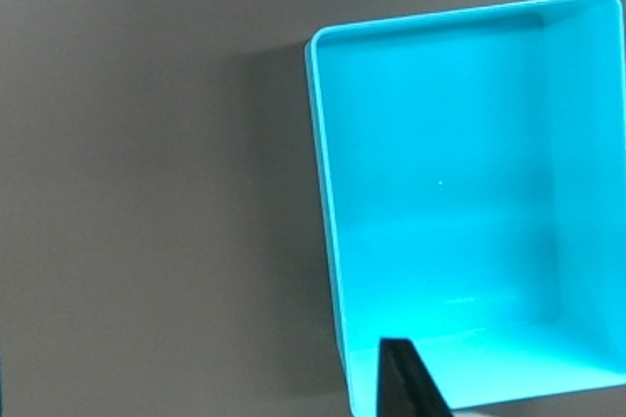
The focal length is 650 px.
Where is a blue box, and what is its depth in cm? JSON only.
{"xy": [472, 146], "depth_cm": 59.0}
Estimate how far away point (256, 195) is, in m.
0.59
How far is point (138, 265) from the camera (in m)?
0.59
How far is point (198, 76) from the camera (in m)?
0.57
